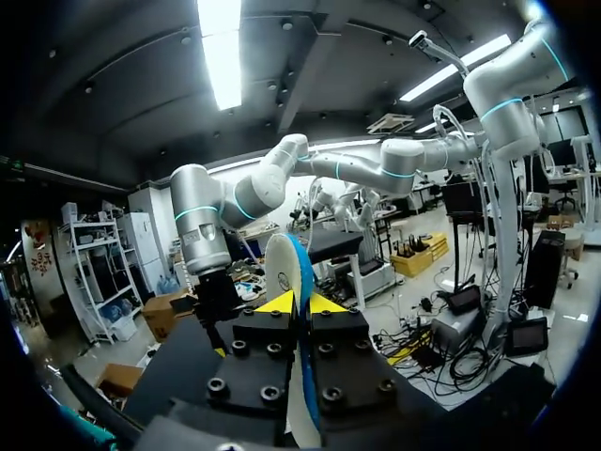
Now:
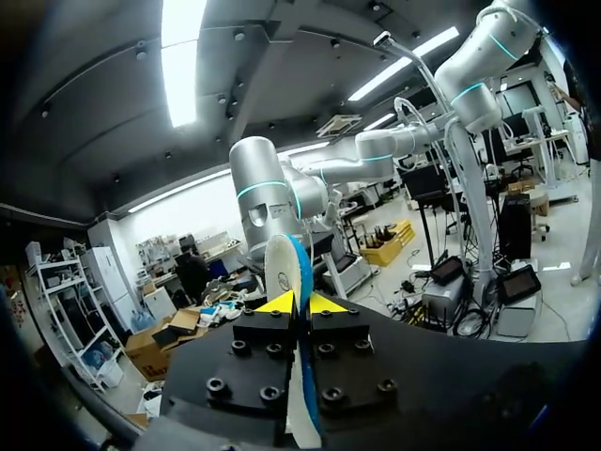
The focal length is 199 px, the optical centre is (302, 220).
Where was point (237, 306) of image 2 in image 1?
[254, 289]
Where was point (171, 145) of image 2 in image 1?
[219, 125]
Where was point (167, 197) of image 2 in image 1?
[213, 174]
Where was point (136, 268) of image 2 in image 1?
[172, 236]
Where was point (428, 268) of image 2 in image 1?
[452, 289]
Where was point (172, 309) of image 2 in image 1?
hidden
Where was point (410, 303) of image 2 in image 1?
[423, 322]
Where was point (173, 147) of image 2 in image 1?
[221, 127]
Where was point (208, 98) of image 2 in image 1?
[258, 84]
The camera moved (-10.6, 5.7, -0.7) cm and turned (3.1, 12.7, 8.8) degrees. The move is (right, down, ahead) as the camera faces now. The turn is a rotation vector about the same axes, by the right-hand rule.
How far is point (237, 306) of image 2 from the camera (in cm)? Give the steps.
Match in image 1: (254, 289)
Lens distortion: too large to triangulate
Depth by eye ~ 132.8 cm
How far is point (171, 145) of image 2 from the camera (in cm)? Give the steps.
Match in image 1: (219, 125)
Lens distortion: too large to triangulate
Depth by eye ~ 336.9 cm
